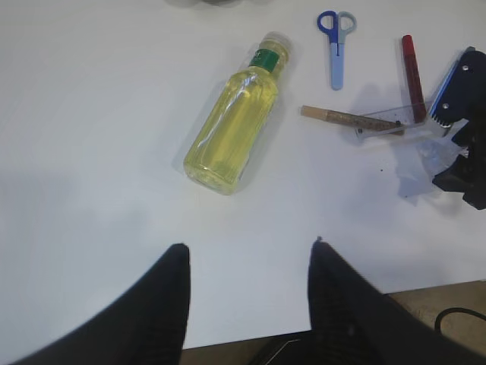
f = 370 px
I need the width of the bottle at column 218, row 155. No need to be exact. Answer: About 6 cm.
